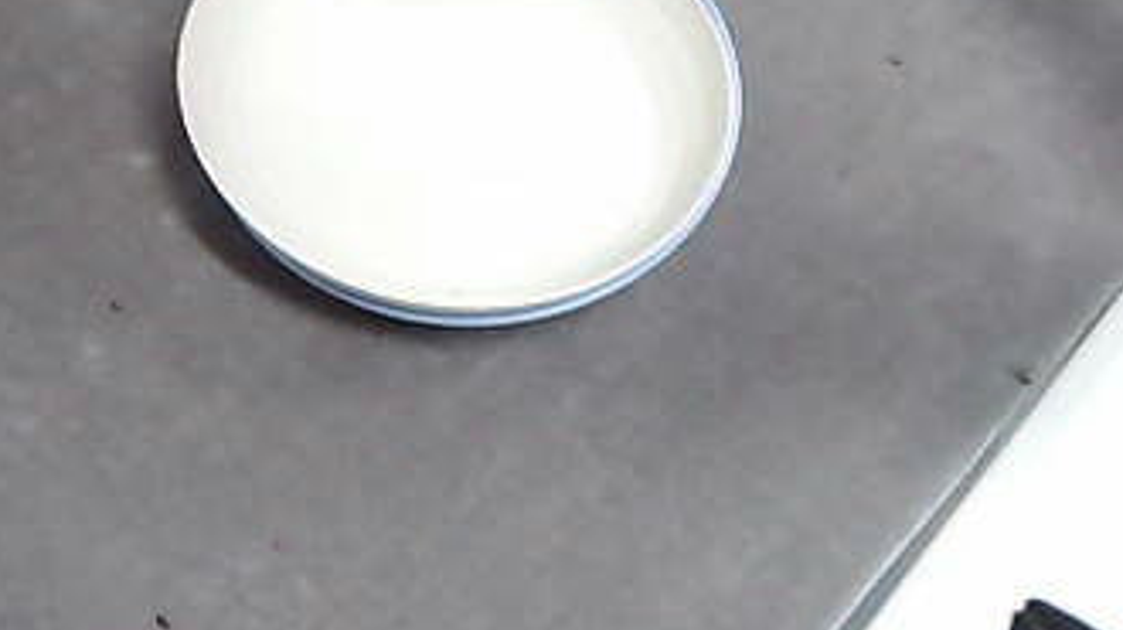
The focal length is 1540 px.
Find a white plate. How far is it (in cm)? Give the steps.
Pixel: (464, 127)
Opposite edges: (182, 97), (740, 97)
Size in pixels = 740 − 182 = 558 px
True size ≈ 21.3 cm
Depth = focal length × true size / size in pixels = 1540 × 21.3 / 558 = 58.8 cm
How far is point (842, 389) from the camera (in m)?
0.559
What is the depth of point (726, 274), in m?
0.585
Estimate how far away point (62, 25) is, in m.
0.628
